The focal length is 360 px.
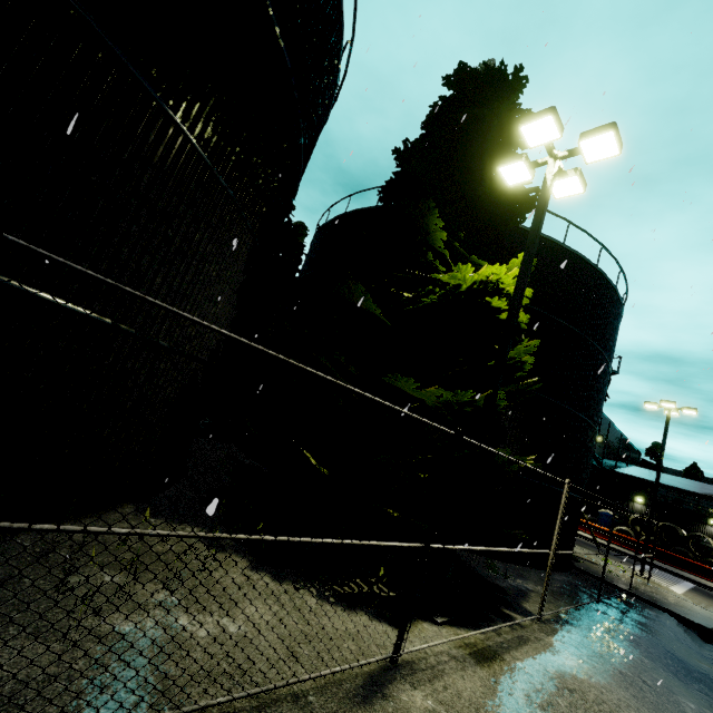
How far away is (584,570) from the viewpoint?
15.2 meters

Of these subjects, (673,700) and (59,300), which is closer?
(59,300)

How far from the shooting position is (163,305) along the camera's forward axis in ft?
8.43

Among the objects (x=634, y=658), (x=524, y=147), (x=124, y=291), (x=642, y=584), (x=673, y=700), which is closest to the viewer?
(x=124, y=291)

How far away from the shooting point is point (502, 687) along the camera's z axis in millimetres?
5195

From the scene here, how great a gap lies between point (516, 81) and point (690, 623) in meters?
19.7

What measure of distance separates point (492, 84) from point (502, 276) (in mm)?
7784

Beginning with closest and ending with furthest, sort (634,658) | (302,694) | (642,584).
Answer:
(302,694), (634,658), (642,584)

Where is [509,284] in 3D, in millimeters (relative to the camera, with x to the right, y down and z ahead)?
(3766, -1767, 8766)

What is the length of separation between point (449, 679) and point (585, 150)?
9942mm

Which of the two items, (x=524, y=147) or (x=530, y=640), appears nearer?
(x=530, y=640)

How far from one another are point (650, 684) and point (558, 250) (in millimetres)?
13215

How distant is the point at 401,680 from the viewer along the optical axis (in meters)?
4.38

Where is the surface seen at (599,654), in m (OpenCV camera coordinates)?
(4.95, 6.06, 7.25)

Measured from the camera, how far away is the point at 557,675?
19.3 ft

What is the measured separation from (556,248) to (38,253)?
16158 mm

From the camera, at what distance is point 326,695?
3730mm

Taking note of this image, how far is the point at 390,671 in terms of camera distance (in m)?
4.47

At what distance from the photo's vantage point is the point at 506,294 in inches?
337

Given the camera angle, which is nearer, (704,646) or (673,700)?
(673,700)

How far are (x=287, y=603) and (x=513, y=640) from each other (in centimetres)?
440

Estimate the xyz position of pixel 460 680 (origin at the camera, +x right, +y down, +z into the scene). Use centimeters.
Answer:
(141, 439, 484)

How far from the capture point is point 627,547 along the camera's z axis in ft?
110
